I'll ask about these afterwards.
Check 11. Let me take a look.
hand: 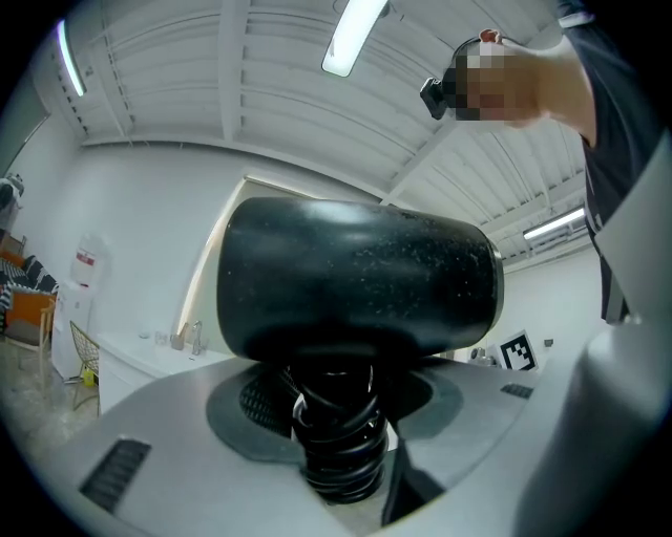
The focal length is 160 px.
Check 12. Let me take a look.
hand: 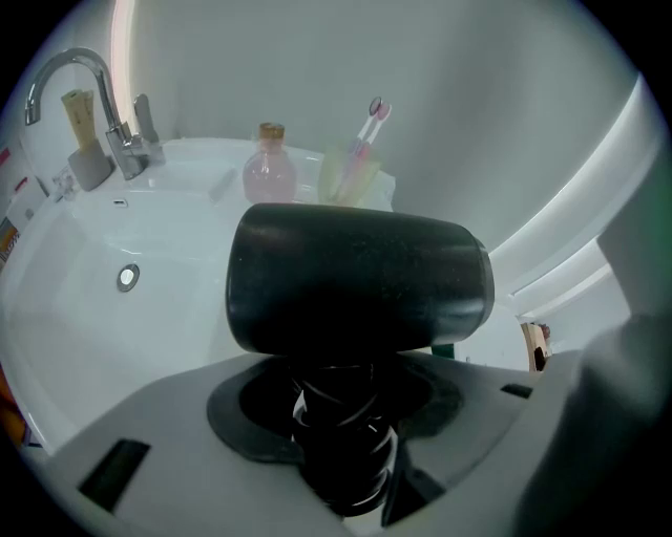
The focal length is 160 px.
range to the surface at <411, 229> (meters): 0.07
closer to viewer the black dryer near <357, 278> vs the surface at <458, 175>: black dryer near <357, 278>
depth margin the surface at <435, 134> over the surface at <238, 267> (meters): 0.23
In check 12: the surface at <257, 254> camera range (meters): 0.06
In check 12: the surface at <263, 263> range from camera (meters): 0.06
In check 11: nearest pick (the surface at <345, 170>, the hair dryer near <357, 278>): hair dryer near <357, 278>
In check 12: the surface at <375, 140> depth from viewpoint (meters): 0.33
